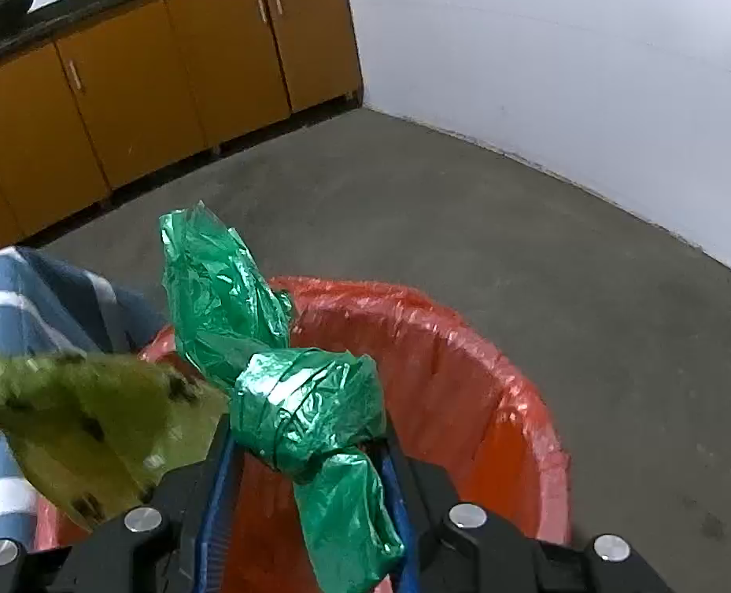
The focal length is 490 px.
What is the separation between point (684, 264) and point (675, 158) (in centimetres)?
26.7

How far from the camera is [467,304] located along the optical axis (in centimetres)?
102.5

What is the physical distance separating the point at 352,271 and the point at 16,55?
1307 mm

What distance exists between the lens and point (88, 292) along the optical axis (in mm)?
588

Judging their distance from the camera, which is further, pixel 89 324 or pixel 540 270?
pixel 540 270

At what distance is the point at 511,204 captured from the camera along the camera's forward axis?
4.303 feet

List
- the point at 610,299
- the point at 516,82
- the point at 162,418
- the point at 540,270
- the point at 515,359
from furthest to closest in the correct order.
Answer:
the point at 516,82, the point at 540,270, the point at 610,299, the point at 515,359, the point at 162,418

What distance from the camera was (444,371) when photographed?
0.295 metres

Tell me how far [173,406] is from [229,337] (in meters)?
0.091

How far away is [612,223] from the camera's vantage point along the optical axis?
1.192 m

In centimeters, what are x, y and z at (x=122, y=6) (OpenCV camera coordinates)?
(-78.5, -99.3, 126.9)

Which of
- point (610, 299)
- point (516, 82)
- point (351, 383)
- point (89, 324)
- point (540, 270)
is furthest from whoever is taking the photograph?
point (516, 82)

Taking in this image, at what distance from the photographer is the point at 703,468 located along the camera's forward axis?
639 millimetres

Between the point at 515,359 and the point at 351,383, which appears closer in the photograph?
the point at 351,383

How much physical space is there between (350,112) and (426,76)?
0.462m

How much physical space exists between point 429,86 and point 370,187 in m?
0.535

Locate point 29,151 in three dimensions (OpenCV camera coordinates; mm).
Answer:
(-1130, -512, 1312)

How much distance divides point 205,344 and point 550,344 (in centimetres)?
89.6

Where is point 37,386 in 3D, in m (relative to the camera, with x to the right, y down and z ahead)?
(-0.118, 0.033, 0.144)

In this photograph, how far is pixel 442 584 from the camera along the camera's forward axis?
65 millimetres

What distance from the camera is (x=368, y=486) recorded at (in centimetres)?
7.9

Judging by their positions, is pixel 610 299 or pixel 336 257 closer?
pixel 610 299

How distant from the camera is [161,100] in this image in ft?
5.012
